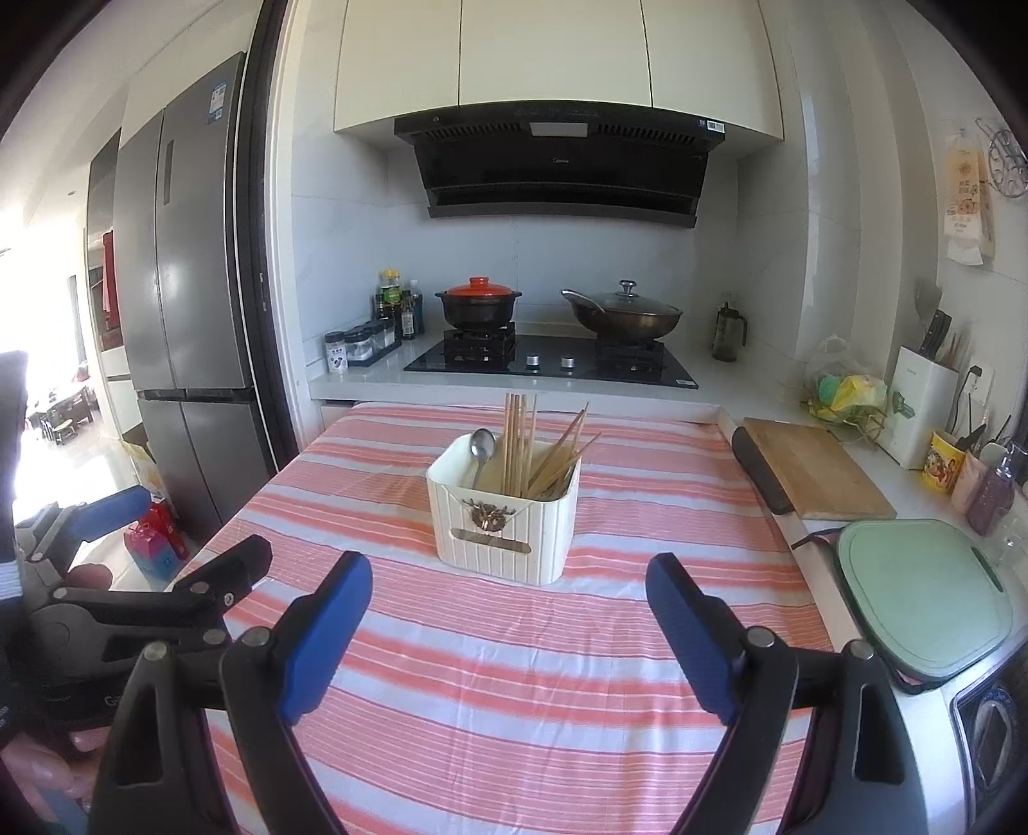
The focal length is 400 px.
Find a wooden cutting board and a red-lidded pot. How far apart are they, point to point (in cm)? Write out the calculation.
Wooden cutting board: at (810, 469), depth ≈ 51.1 cm
Red-lidded pot: at (479, 302), depth ≈ 102.9 cm
Gap in the image plane ≈ 71.8 cm
Depth gap = 102.9 − 51.1 = 51.8 cm
Distance = √(gap in the image plane² + depth gap²) = √(71.8² + 51.8²) = 88.5 cm
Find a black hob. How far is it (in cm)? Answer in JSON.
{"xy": [553, 360], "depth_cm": 105.2}
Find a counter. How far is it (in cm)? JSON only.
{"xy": [726, 376], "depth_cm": 99.4}
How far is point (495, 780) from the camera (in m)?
0.24
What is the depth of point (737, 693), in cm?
6.2
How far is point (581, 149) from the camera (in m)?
0.90
